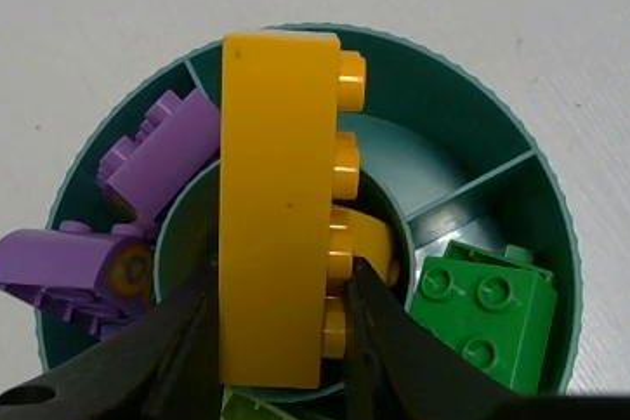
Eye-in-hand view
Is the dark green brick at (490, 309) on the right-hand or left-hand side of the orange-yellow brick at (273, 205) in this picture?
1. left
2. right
2
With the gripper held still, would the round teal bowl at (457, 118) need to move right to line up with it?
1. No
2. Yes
1
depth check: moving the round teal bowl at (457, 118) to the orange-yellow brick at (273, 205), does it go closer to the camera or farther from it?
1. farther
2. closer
2
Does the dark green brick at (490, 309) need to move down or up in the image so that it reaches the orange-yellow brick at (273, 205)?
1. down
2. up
2
